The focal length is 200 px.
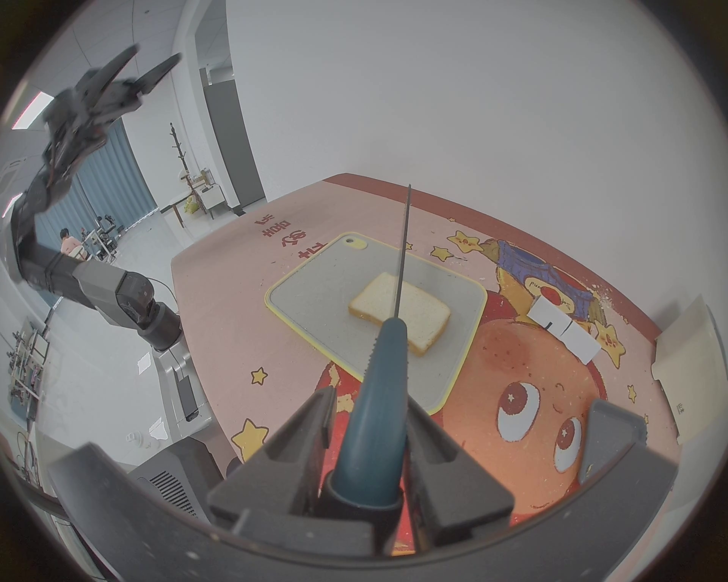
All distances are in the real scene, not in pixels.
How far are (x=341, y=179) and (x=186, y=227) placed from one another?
3278 mm

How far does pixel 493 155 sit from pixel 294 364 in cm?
51.4

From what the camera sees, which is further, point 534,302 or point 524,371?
point 534,302

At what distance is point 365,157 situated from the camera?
1.772 ft

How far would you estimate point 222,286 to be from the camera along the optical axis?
0.932 feet

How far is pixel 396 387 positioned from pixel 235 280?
12.57 inches

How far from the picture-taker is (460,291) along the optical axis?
0.250 metres

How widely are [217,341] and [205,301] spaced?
0.092 metres

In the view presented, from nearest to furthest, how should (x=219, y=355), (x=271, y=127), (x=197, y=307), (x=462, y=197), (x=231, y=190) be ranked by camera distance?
(x=219, y=355)
(x=197, y=307)
(x=462, y=197)
(x=271, y=127)
(x=231, y=190)

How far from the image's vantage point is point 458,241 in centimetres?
33.2

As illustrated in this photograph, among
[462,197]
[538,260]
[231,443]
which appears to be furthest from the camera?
[462,197]

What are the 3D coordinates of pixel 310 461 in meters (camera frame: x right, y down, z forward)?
(-0.017, 0.055, 0.050)

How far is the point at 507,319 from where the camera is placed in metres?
0.220

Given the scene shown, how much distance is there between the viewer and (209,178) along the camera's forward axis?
7.091 ft

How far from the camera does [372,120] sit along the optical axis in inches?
17.23

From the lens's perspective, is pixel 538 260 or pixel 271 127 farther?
pixel 271 127

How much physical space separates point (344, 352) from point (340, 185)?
510mm

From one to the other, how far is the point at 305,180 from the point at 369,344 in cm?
87.4

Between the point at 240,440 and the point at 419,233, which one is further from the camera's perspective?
the point at 419,233

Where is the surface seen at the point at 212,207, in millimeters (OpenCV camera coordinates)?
(-2143, -1197, 2252)

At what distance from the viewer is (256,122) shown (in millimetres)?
776

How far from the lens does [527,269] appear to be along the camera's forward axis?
27.9 cm

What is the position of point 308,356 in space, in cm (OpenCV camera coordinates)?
(-6.0, 7.2, 20.5)
